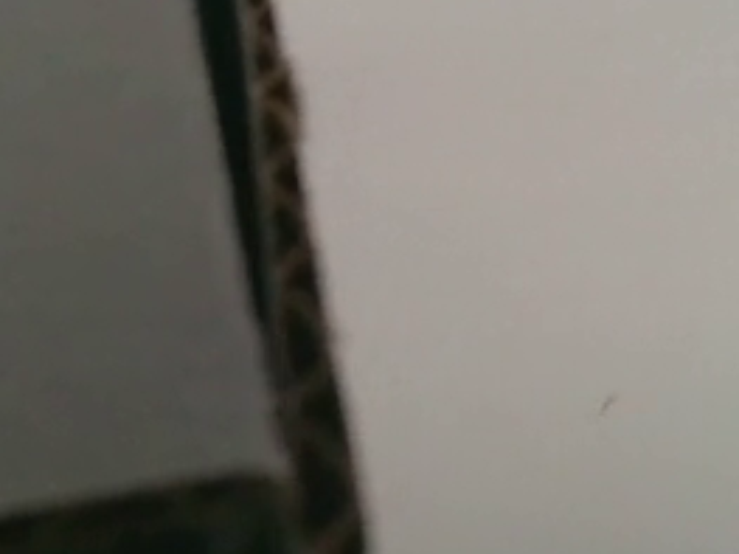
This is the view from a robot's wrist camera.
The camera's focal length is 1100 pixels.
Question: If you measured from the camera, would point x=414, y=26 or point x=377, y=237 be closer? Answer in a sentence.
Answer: Point x=377, y=237 is closer to the camera.

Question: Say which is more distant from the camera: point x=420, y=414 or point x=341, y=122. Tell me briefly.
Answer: Point x=341, y=122, by depth.

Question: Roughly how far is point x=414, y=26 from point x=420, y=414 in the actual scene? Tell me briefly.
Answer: Estimated: 13.2 centimetres.

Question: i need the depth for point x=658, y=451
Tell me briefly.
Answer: Roughly 28.0 centimetres.

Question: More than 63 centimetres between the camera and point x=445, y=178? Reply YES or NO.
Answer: NO

